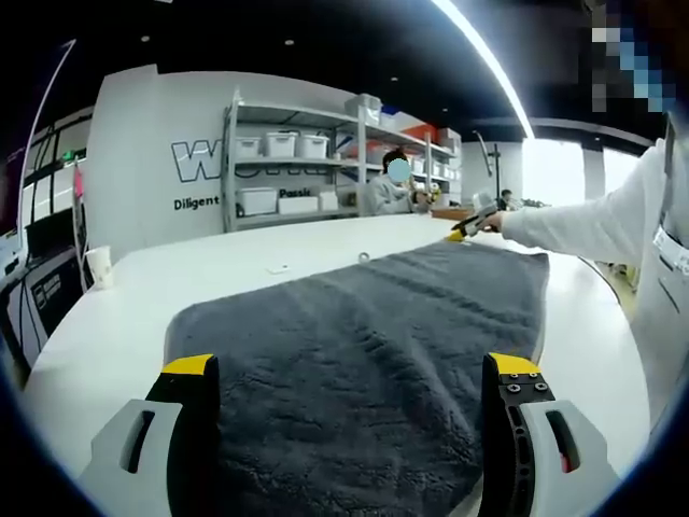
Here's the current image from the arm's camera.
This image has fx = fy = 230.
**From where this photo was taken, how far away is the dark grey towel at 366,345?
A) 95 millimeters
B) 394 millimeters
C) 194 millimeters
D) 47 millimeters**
C

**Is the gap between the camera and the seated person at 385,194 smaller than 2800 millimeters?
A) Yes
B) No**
A

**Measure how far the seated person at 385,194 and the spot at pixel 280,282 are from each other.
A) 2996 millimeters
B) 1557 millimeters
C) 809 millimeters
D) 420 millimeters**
B

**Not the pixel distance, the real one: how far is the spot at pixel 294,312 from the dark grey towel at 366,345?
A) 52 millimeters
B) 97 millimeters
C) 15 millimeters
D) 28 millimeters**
B

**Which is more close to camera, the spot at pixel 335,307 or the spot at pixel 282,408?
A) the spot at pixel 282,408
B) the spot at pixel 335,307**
A

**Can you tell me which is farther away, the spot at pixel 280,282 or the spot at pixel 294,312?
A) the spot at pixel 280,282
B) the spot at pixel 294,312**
A

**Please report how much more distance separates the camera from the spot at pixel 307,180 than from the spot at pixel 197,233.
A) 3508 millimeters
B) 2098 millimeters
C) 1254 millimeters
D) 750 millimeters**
D

